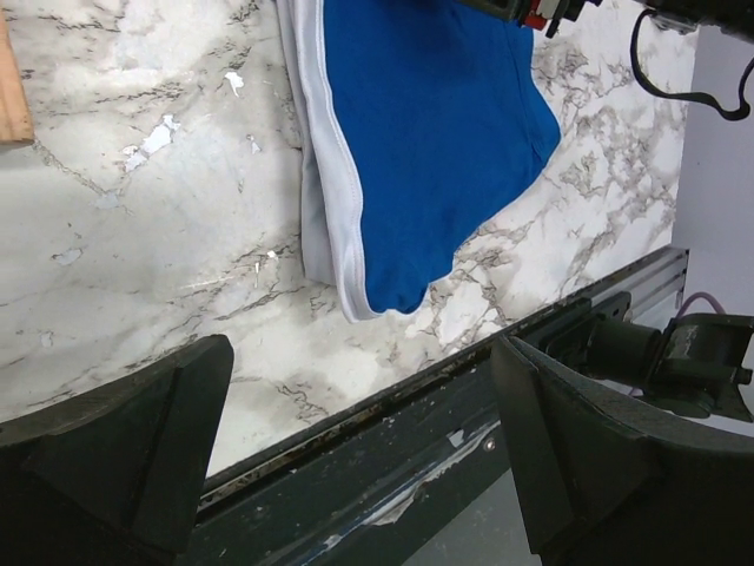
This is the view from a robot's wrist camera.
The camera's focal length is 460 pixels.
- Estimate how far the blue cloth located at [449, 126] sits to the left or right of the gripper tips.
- Should be 1.9 in right.
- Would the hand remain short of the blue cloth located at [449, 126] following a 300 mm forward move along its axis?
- No
